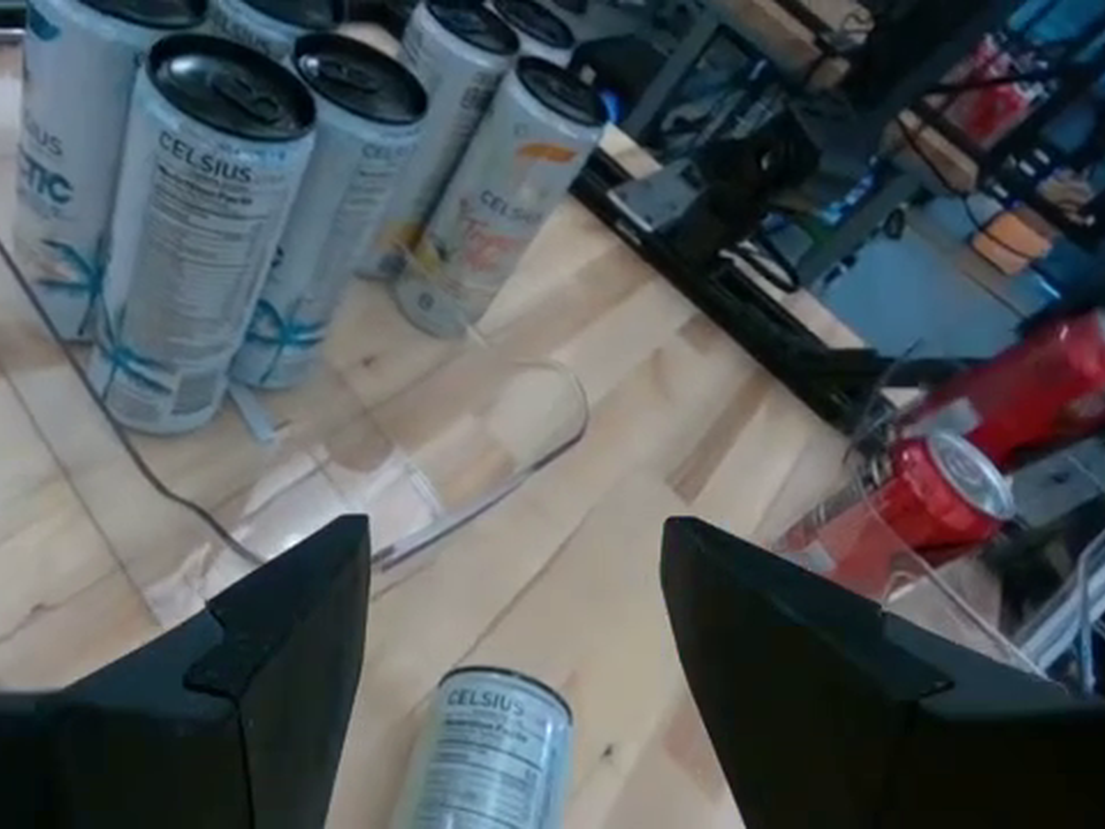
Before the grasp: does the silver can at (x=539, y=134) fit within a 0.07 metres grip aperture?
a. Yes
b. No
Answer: a.
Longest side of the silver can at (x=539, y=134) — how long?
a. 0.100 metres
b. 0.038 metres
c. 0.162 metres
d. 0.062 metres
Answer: c.
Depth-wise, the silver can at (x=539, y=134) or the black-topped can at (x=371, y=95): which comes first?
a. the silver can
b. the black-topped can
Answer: b.
